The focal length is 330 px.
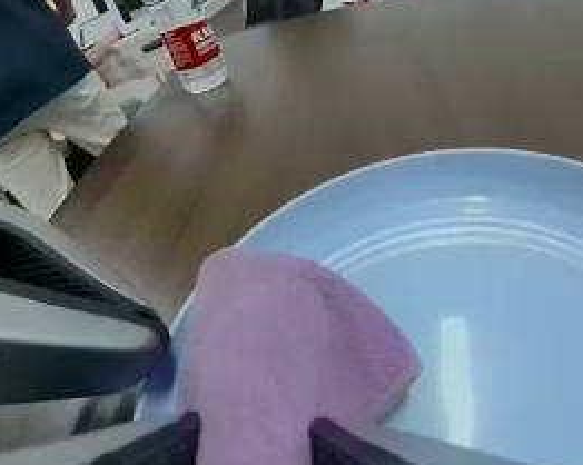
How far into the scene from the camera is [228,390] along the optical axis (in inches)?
3.78

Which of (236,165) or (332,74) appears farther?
(332,74)

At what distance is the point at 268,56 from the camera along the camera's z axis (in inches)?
18.21

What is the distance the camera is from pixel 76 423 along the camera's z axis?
0.462 ft

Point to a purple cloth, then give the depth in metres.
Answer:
[288, 337], 0.106 metres

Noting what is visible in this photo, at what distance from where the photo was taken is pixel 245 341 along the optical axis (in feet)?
0.344

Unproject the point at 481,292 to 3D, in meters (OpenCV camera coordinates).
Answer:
(0.085, 0.026, 0.141)

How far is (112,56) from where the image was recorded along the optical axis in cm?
149.6

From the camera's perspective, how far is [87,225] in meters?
0.275

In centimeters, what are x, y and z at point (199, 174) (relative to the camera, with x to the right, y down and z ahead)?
(-7.8, -5.0, 27.9)

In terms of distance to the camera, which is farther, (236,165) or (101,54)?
(101,54)

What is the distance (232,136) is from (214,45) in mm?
182

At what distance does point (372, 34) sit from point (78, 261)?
0.467 m

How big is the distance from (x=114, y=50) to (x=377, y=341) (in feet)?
6.236

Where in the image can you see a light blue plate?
(577, 337)

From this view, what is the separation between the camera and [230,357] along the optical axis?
4.04 inches

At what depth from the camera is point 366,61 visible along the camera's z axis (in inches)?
14.42

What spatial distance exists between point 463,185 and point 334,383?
11.8 centimetres

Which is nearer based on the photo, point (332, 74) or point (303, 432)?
point (303, 432)
